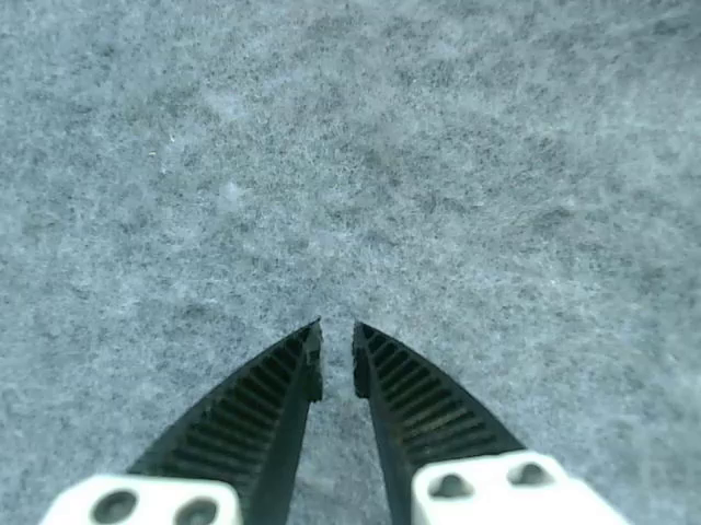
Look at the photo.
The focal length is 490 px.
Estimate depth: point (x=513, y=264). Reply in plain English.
Measured from the camera, point (x=513, y=264) is 131 millimetres away.
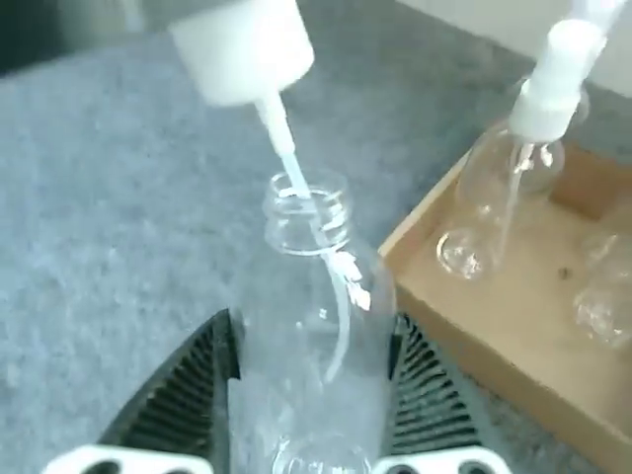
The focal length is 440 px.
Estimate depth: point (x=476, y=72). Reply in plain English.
Measured from the camera, point (x=476, y=72) is 393 millimetres away.
